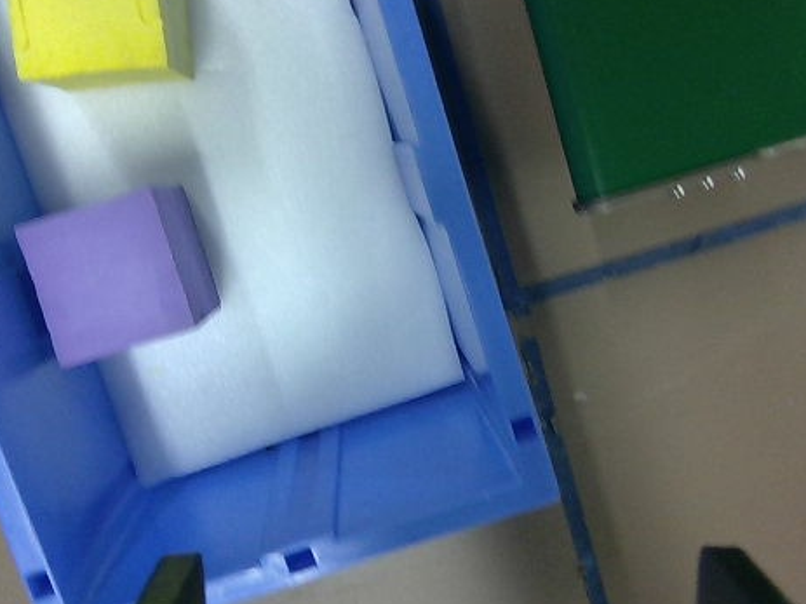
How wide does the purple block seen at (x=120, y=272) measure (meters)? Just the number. 0.075
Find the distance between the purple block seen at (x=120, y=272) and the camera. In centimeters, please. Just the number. 34.0
